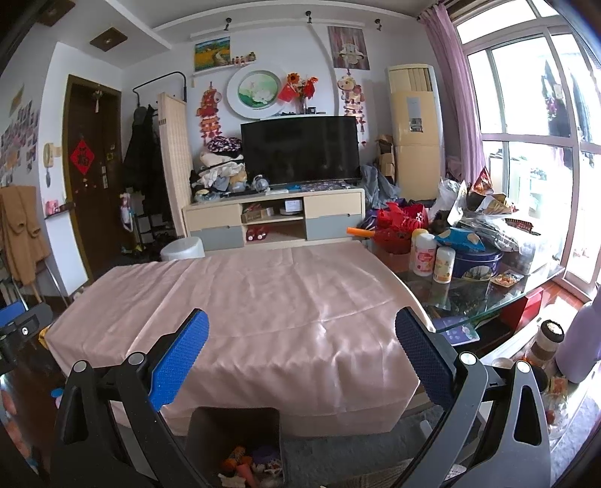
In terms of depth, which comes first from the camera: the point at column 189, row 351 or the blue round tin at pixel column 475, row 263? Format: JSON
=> {"result": "point at column 189, row 351"}
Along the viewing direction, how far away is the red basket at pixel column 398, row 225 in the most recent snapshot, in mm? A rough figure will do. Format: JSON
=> {"result_mm": 649}
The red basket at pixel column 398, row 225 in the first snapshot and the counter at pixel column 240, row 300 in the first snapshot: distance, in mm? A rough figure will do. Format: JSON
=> {"result_mm": 491}
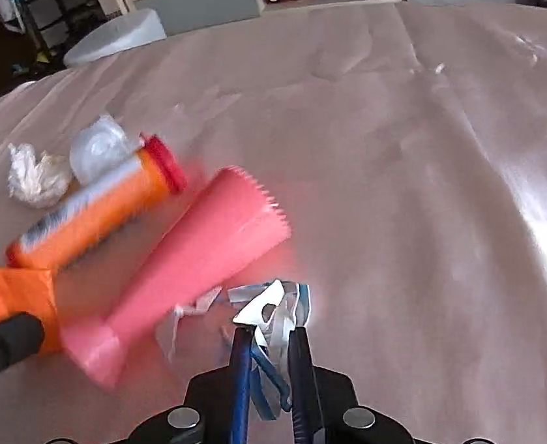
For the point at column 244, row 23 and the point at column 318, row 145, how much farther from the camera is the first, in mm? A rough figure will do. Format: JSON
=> {"result_mm": 155}
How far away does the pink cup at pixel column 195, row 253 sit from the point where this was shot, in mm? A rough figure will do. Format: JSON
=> {"result_mm": 137}
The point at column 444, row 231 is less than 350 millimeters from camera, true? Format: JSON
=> {"result": true}
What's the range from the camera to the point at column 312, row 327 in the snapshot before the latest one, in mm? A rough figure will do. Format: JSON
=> {"result_mm": 407}
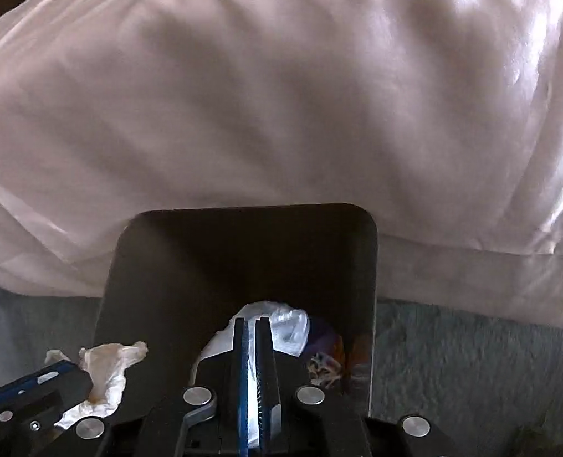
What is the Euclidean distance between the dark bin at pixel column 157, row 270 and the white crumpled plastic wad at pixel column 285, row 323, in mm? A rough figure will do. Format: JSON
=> {"result_mm": 166}
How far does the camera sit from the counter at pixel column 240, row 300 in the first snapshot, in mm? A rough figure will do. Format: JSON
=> {"result_mm": 512}
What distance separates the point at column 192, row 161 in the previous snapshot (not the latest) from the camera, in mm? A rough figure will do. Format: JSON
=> {"result_mm": 215}
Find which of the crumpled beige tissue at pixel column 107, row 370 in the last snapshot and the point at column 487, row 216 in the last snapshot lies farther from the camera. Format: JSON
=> {"result": "point at column 487, row 216 in the last snapshot"}
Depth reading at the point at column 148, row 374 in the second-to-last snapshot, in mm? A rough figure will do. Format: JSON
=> {"result_mm": 134}
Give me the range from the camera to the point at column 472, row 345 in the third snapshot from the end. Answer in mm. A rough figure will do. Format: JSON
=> {"result_mm": 439}
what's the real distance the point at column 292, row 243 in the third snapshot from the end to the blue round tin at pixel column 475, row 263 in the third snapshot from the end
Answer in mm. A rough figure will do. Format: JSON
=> {"result_mm": 1471}
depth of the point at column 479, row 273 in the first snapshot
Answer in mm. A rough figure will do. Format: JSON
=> {"result_mm": 460}
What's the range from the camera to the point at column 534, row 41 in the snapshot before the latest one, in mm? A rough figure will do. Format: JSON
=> {"result_mm": 235}
